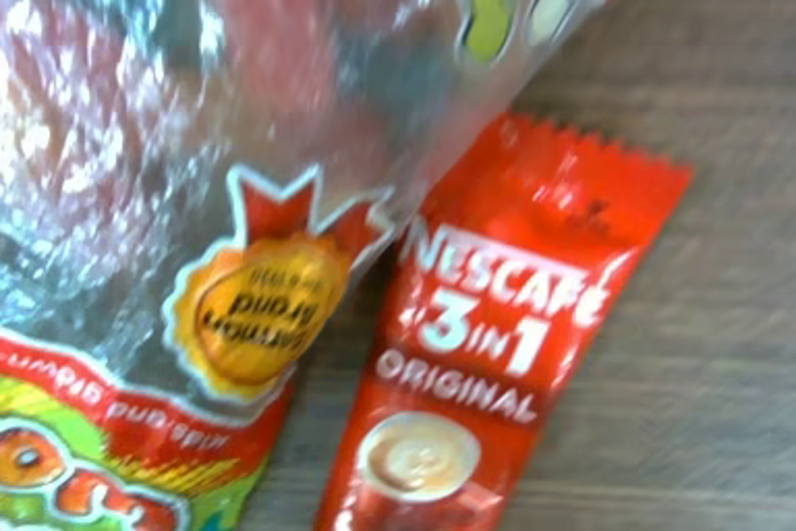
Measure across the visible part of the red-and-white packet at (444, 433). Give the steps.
Actual size ≈ 3.0 cm
Endpoints: (361, 388), (519, 475)
Size in the image = √((519 - 361)² + (475 - 388)²) = 180 px
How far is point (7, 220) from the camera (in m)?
0.072
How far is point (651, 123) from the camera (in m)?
0.093
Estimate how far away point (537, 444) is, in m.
0.115
